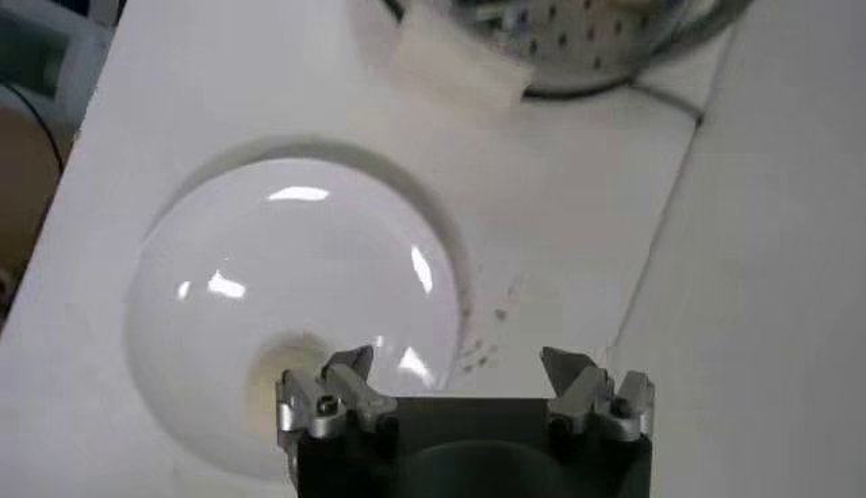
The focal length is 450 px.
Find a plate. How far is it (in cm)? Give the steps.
Location: (242, 256)
Opposite edges: (136, 383), (430, 227)
Apparent size = sqrt((430 - 136)**2 + (383 - 227)**2) = 333 px
Real size ~ 31.3 cm
Distance from the camera = focal length * real size / apparent size = 450 * 31.3 / 333 = 42.3 cm
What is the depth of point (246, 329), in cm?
43.7
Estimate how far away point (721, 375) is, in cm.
39.0
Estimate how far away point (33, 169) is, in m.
0.965
